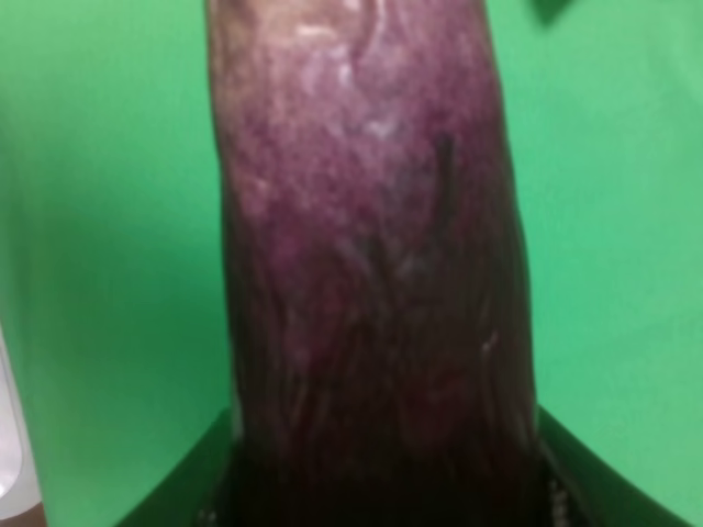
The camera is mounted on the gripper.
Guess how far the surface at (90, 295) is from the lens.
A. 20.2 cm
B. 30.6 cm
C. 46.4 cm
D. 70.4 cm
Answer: B
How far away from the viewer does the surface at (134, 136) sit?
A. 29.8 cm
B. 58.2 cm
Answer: A
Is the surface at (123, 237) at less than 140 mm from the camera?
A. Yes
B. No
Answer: B
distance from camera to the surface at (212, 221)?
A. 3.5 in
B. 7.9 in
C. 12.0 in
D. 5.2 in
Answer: C
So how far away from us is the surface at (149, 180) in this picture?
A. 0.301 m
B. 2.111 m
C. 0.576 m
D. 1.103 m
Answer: A
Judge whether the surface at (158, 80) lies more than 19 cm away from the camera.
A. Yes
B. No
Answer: A
